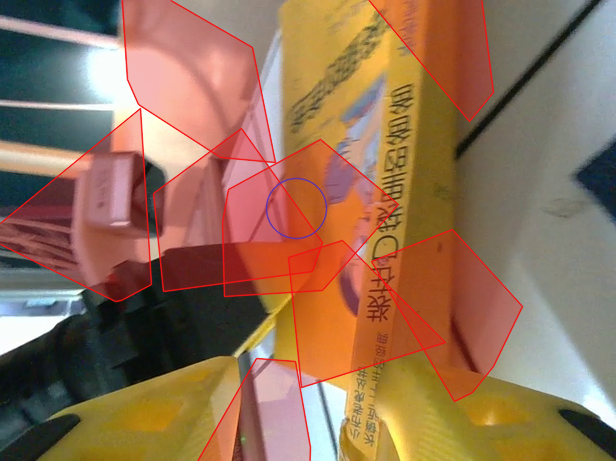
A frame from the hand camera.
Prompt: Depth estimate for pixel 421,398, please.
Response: 2.7 inches

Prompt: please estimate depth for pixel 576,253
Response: 3.7 inches

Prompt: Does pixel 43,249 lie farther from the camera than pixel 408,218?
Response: Yes

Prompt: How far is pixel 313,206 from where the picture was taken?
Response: 7.6 inches

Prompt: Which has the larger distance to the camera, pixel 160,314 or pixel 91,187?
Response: Pixel 91,187

